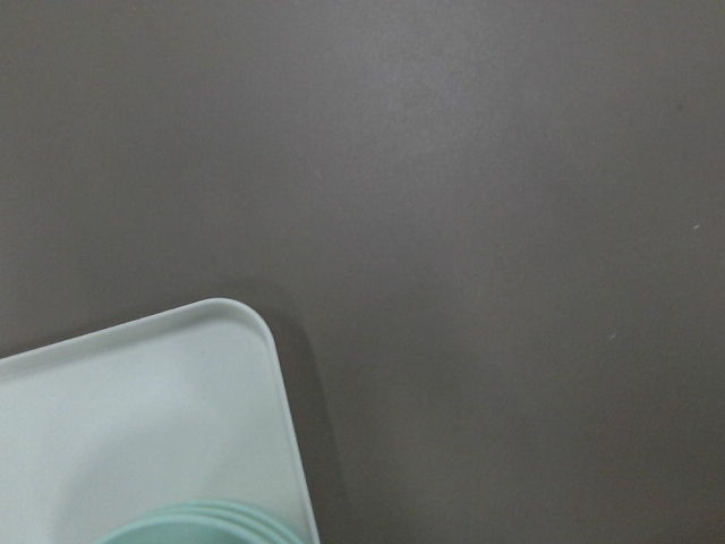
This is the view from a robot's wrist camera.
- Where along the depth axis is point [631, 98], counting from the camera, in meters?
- I'd estimate 0.309 meters.
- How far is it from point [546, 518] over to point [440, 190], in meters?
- It's about 0.187 meters.
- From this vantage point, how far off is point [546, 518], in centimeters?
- I'd estimate 27.4 centimeters.
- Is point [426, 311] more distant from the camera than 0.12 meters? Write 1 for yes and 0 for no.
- 1
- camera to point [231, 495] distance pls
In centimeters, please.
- Its depth is about 29.1 centimeters.
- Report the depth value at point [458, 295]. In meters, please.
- The depth is 0.298 meters.
